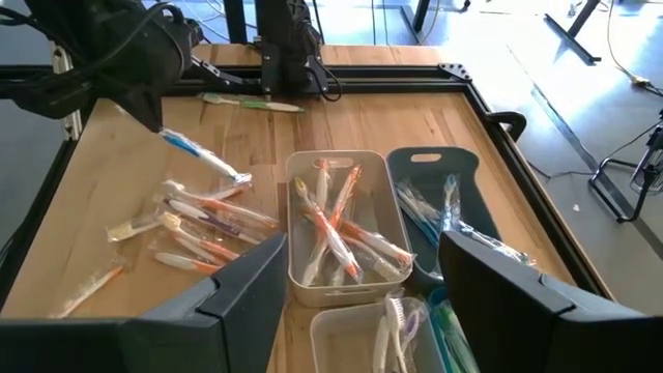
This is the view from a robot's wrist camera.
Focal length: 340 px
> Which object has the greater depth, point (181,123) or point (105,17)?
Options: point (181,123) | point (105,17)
point (181,123)
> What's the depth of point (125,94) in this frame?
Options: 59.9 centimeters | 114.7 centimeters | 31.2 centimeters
31.2 centimeters
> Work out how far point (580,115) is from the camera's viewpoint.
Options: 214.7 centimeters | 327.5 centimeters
214.7 centimeters
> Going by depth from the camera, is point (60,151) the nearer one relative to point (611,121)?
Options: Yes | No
Yes
